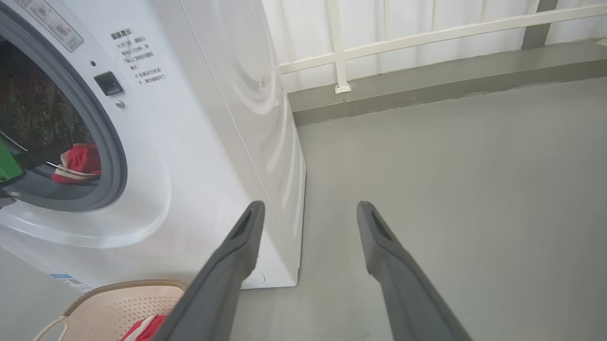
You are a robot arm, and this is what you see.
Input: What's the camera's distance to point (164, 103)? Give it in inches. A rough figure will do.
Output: 8 inches.
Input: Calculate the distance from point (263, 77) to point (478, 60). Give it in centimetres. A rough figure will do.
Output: 100 centimetres.
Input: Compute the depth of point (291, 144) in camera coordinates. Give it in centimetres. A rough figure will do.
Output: 57 centimetres.
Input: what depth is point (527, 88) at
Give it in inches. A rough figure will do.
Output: 33 inches.
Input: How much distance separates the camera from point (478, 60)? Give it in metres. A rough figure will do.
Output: 0.94 metres.
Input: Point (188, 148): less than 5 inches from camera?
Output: No.
